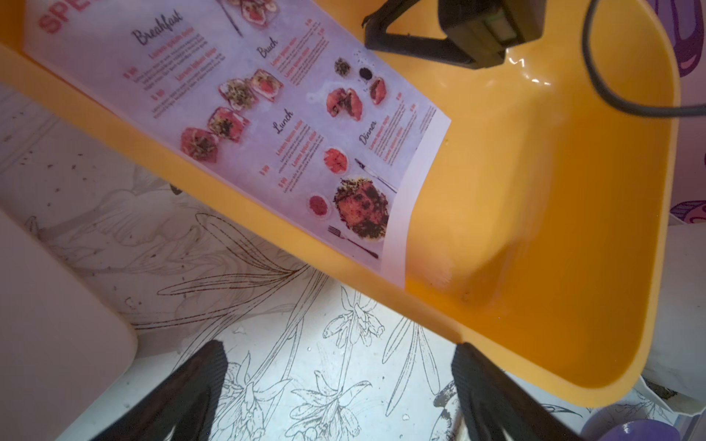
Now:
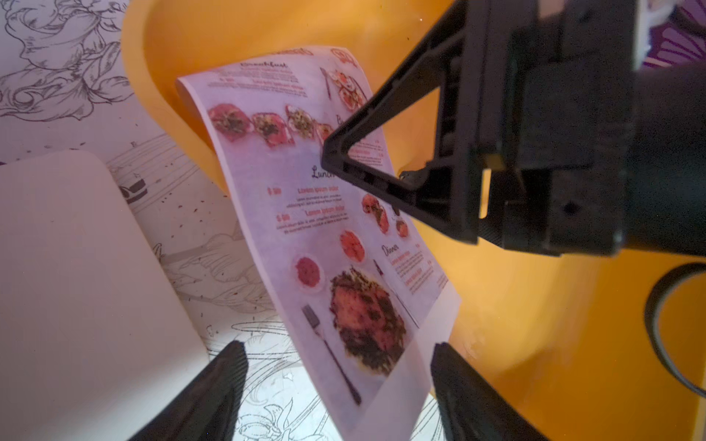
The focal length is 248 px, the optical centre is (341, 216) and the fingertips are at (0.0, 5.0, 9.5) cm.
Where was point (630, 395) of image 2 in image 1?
[592, 262]
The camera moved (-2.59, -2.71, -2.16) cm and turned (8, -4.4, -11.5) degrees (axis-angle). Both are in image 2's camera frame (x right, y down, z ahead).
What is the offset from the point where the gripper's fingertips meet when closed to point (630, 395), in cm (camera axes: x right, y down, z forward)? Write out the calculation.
In image 1: (592, 262)
Lens distortion: small, but non-square pixels can throw off triangulation
Estimated depth ≈ 15.8 cm
Right of the camera ≈ 18.5 cm
Down from the camera ≈ 10.7 cm
Offset = (right, down, depth) − fingertips = (18.5, 10.7, 15.8) − (0.0, 5.0, 9.5) = (18.5, 5.7, 6.3) cm
Is that point where the fingertips would close? no
